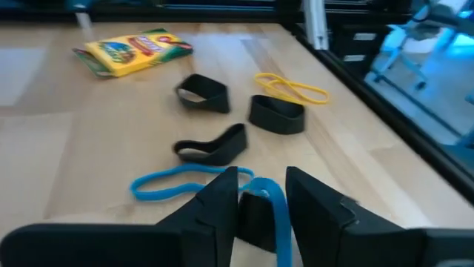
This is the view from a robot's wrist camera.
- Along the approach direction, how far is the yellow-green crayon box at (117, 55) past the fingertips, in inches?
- 6.8in
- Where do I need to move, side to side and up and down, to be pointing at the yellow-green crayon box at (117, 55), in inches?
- 5.6in left / 1.9in up
